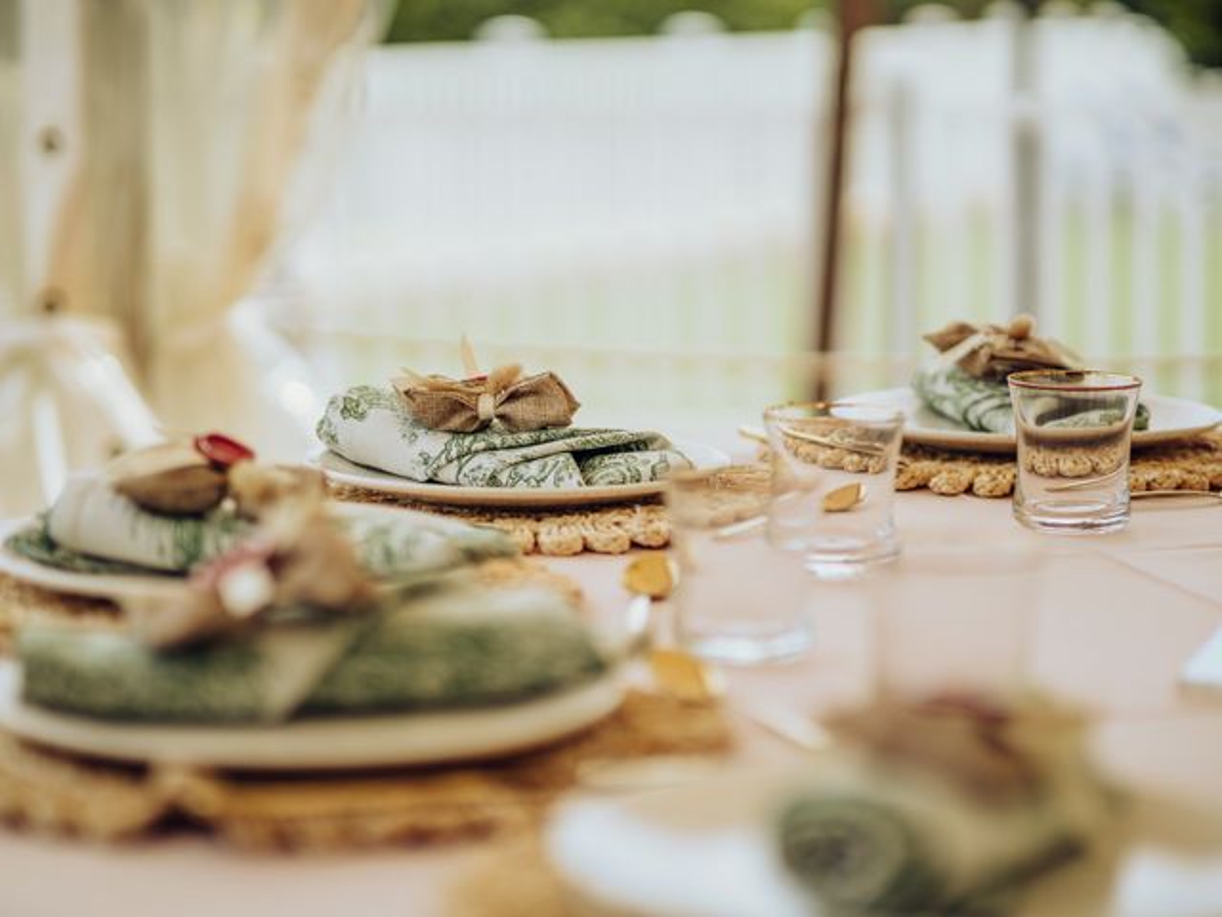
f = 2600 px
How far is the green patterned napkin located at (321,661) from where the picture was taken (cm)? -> That's 116.0 centimeters.
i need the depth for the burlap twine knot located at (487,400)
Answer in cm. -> About 164.0 centimeters.
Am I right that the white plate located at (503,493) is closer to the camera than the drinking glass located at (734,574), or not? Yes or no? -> no
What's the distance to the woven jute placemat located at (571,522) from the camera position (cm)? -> I'd say 160.7 centimeters.
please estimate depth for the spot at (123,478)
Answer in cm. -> The camera is 137.8 centimeters from the spot at (123,478).
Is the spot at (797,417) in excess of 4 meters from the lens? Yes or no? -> no
